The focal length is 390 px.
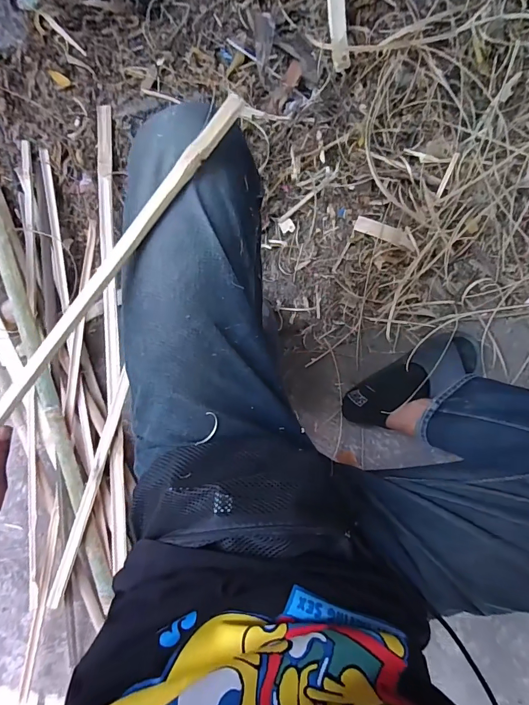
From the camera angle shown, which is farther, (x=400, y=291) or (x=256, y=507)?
(x=400, y=291)

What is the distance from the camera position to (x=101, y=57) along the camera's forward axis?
2.549 feet

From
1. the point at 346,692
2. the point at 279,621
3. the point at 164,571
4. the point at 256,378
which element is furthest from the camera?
the point at 256,378

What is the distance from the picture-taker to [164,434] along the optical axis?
0.416 metres

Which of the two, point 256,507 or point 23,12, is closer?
point 256,507

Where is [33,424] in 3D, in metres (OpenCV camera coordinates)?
(-0.445, 0.140, 0.760)

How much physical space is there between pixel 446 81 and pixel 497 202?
9.39 inches

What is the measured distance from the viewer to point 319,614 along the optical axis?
33.3cm

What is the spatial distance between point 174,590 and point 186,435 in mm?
144

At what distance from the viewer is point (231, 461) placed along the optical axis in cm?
40.8

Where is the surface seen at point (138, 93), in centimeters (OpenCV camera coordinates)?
(-24.3, -50.3, 78.5)

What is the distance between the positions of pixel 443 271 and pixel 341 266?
0.664 ft

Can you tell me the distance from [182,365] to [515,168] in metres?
0.756

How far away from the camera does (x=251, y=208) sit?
40.9 cm

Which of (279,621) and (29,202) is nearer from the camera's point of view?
(279,621)

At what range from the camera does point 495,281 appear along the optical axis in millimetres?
774

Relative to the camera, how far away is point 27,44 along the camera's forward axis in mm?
755

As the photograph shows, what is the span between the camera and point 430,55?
2.341 ft

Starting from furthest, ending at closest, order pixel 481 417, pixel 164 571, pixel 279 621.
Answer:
pixel 481 417 > pixel 164 571 > pixel 279 621

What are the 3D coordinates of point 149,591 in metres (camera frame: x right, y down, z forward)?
(-0.105, 0.221, 0.356)

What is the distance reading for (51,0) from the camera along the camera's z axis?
77.1cm

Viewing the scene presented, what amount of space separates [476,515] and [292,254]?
58.4cm

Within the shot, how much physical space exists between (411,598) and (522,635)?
0.611m
